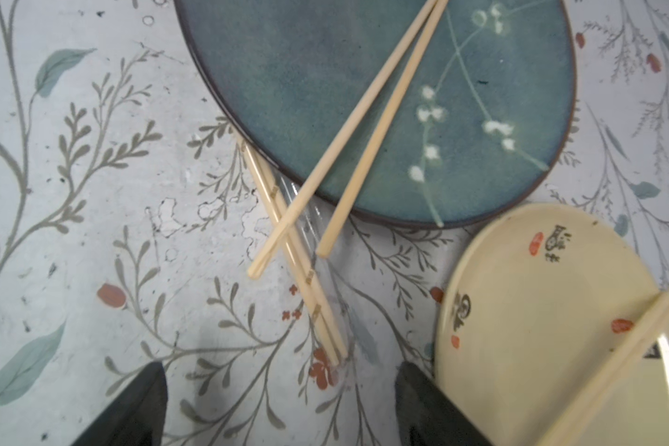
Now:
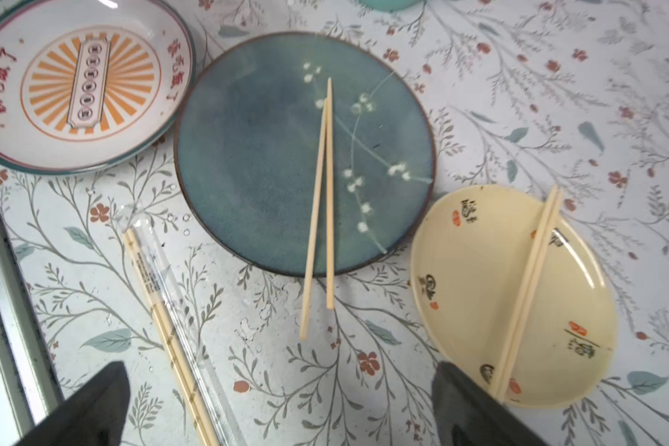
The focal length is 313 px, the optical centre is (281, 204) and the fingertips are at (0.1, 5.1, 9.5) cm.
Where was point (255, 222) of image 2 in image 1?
[264, 67]
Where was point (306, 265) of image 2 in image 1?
[311, 173]
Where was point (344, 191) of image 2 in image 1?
[411, 112]
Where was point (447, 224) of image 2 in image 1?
[520, 244]
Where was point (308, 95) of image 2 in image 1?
out of view
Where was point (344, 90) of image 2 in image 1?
out of view
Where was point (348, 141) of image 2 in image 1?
[448, 53]
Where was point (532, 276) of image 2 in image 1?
[608, 379]
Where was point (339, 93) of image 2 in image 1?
out of view
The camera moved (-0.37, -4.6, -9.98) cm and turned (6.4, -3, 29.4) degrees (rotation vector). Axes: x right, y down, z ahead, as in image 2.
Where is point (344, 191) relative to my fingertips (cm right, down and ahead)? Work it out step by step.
Match in image 1: (411, 112)
Lens distortion: small
With the camera's turn undone = (411, 112) rotated by (-6.4, 3, -29.4) degrees = (372, 92)
Parallax in y = 92 - 191 = -99 px
Pixels from centre = 92 - 204 = -112 px
Depth = (focal length · move down - pixels from centre · move ahead) / parallax = (313 · (-4.6) - (-112) · (-9.98)) / (-99) = (-1439.8 - 1117.76) / (-99) = -2557.56 / (-99) = 25.8 cm
Right of the camera = (x - centre x) · depth / focal length = (344 - 281) · 25.8 / 313 = 5.2 cm
Down from the camera = (y - centre y) · depth / focal length = (191 - 204) · 25.8 / 313 = -1.1 cm
Offset = (right, down, depth) - fingertips = (5.2, -1.1, 25.8) - (0.1, 5.1, 9.5) = (5.1, -6.2, 16.3) cm
Between the fingers? no
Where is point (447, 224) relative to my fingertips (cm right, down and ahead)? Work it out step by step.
Match in image 1: (520, 244)
Lens distortion: small
With the camera's turn undone = (520, 244) rotated by (-6.4, 3, -29.4) degrees = (543, 148)
Parallax in x = 543 - 447 = 96 px
Pixels from centre = 543 - 281 = 262 px
Depth = (focal length · move right - pixels from centre · move ahead) / parallax = (313 · (-0.37) - 262 · (-9.98)) / 96 = (-115.81 - (-2614.76)) / 96 = 2498.95 / 96 = 26.0 cm
Right of the camera ≈ 13.8 cm
Down from the camera ≈ 1.5 cm
Offset = (right, down, depth) - fingertips = (13.8, 1.5, 26.0) - (0.1, 5.1, 9.5) = (13.7, -3.6, 16.5) cm
Between the fingers? no
